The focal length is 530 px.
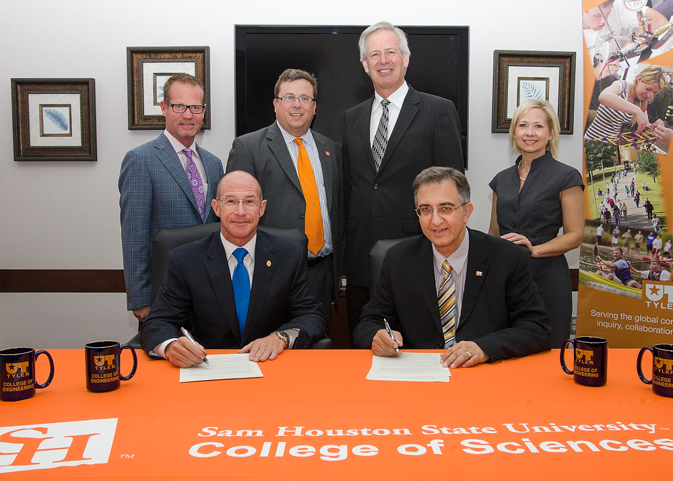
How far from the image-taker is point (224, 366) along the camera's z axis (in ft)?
4.99

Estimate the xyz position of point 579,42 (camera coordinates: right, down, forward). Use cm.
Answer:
(165, -135, 361)

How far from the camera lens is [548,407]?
3.97 ft

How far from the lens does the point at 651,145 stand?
2898 mm

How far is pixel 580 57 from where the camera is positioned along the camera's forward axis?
11.8ft

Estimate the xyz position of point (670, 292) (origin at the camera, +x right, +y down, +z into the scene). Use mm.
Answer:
(1786, 275, 2832)

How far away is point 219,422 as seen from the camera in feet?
3.72

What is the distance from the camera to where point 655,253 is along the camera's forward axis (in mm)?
2887

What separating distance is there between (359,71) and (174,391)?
8.89ft

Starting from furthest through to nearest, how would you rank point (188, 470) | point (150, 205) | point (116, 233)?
point (116, 233), point (150, 205), point (188, 470)

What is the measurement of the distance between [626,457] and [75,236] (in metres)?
3.65

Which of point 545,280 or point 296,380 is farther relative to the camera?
point 545,280

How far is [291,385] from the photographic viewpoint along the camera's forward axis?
136 centimetres

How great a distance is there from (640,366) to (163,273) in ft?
5.37

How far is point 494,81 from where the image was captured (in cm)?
358

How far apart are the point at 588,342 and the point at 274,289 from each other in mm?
1098

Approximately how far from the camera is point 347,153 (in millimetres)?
2803

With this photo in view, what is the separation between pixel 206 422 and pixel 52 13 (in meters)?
3.53

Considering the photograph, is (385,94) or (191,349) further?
(385,94)

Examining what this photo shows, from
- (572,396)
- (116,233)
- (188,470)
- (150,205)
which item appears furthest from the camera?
(116,233)

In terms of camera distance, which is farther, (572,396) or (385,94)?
(385,94)

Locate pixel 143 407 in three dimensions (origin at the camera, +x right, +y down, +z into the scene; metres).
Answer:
(-0.45, 0.38, 1.22)

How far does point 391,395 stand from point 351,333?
158cm
